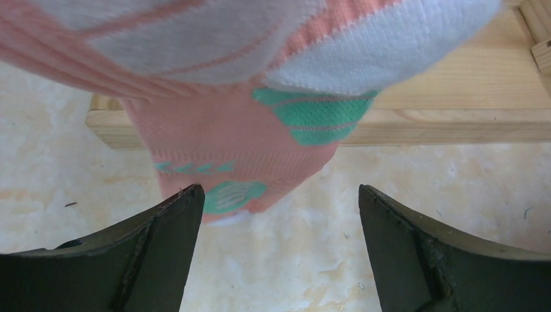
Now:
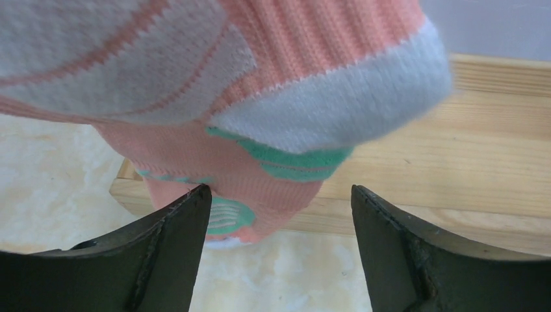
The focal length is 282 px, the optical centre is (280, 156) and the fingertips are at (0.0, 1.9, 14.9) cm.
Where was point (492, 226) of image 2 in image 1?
[443, 120]
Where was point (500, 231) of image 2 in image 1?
[451, 123]
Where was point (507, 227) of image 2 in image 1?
[456, 119]
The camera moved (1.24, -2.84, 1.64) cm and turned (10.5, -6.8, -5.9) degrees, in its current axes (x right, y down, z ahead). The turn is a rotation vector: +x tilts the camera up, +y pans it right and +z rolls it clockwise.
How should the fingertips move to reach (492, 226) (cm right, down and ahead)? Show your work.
Match in image 1: (443, 120)
Lens distortion: small
Without the rotation = (443, 120) rotated by (-10.5, 6.8, 5.9) degrees = (491, 191)
Disparity in y = 191 − 226 = -35 px
Pixels from centre = 191 − 156 = 35 px
Depth = (focal length × move down − pixels from centre × move ahead) ÷ disparity = (282 × (-2.84) − 35 × 1.64) ÷ (-35) = (-800.88 − 57.4) ÷ (-35) = -858.28 ÷ (-35) = 24.5 cm
Right of the camera ≈ 18.7 cm
Down from the camera ≈ 6.2 cm
From the fingertips = (right, down, depth) − fingertips = (18.7, 6.2, 24.5) − (0.0, 1.9, 14.9) = (18.7, 4.3, 9.6) cm
Between the fingers? no
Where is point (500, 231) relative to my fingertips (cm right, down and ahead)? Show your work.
Match in image 1: (451, 123)
Lens distortion: small
Without the rotation = (451, 123) rotated by (-10.5, 6.8, 5.9) degrees = (501, 195)
Disparity in y = 195 − 231 = -36 px
Pixels from centre = 195 − 156 = 39 px
Depth = (focal length × move down − pixels from centre × move ahead) ÷ disparity = (282 × (-2.84) − 39 × 1.64) ÷ (-36) = (-800.88 − 63.96) ÷ (-36) = -864.84 ÷ (-36) = 24.0 cm
Right of the camera ≈ 19.1 cm
Down from the camera ≈ 6.5 cm
From the fingertips = (right, down, depth) − fingertips = (19.1, 6.5, 24.0) − (0.0, 1.9, 14.9) = (19.1, 4.6, 9.1) cm
Between the fingers? no
